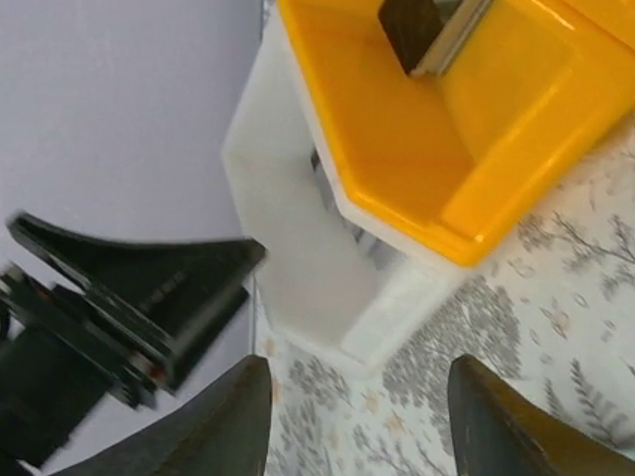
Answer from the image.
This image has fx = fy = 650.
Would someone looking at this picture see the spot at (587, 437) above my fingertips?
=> No.
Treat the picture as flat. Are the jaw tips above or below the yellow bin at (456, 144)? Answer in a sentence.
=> In the picture, the jaw tips are below the yellow bin at (456, 144).
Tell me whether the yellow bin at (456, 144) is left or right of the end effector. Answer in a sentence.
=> From the hand's current position, the yellow bin at (456, 144) is to the right.
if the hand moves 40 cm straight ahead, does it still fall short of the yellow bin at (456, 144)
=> No.
